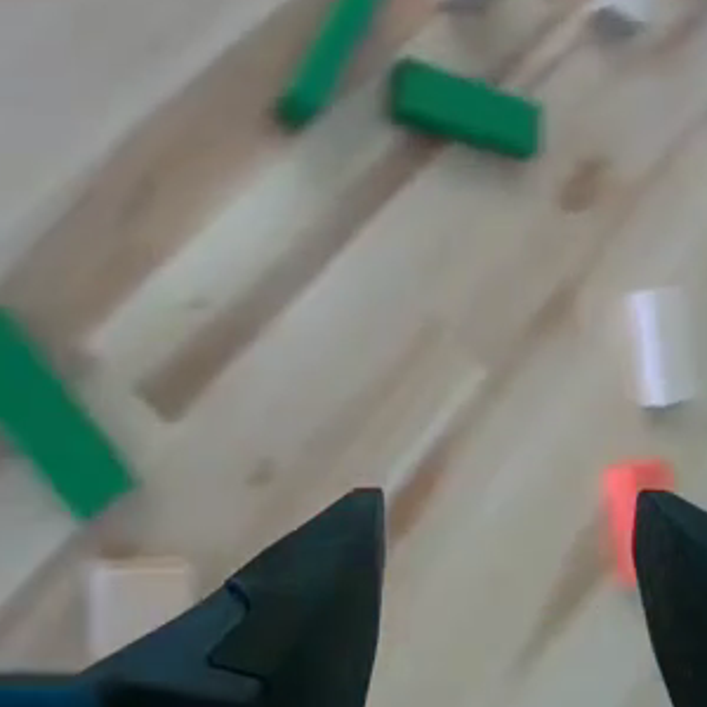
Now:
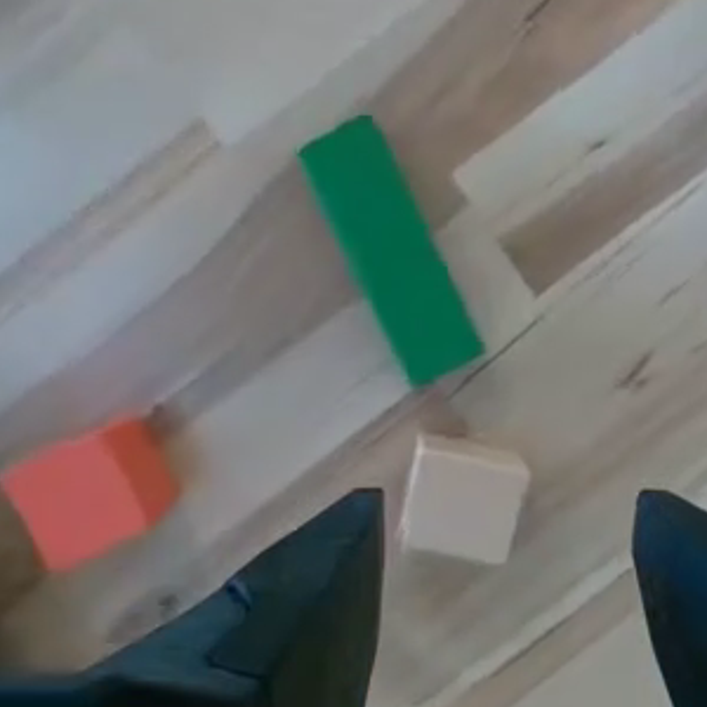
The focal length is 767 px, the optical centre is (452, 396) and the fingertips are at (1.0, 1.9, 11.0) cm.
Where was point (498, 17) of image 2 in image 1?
[99, 217]
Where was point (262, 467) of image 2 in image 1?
out of view
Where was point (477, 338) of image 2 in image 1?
[128, 468]
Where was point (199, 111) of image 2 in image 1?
out of view
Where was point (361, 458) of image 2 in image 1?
[40, 594]
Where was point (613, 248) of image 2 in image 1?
[225, 380]
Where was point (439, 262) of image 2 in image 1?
[82, 413]
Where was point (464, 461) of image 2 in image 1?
[137, 573]
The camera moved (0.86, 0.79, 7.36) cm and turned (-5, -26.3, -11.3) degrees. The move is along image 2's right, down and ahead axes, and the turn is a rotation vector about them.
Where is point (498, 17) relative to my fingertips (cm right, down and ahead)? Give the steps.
Match in image 1: (99, 217)
Lens distortion: small
Corrected for the turn = (99, 217) rotated by (5, 26.3, 11.3) degrees = (512, 134)
Shift in y = 134 - 17 = 117 px
Pixels from centre = 134 - 396 = -262 px
Depth = (focal length * move down - pixels from centre * move ahead) / shift = (767 * 0.79 - (-262) * 7.36) / 117 = (605.93 - (-1928.32)) / 117 = 2534.25 / 117 = 21.7 cm
Right of the camera = (x - centre x) * depth / focal length = (498 - 452) * 21.7 / 767 = 1.3 cm
Down from the camera = (y - centre y) * depth / focal length = (17 - 396) * 21.7 / 767 = -10.7 cm
Offset = (right, down, depth) - fingertips = (1.3, -10.7, 21.7) - (1.0, 1.9, 11.0) = (0.3, -12.6, 10.7) cm
If I closed now, would that point be between the fingertips? no
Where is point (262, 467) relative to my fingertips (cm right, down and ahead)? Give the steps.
Match in image 1: out of view, so can't triangulate
Depth ~ 23.1 cm
Right of the camera = (x - centre x) * depth / focal length = (262 - 452) * 23.1 / 767 = -5.7 cm
Down from the camera = (y - centre y) * depth / focal length = (467 - 396) * 23.1 / 767 = 2.1 cm
Offset = (right, down, depth) - fingertips = (-5.7, 2.1, 23.1) - (1.0, 1.9, 11.0) = (-6.7, 0.2, 12.1) cm
If I closed now, would that point be between the fingertips? no
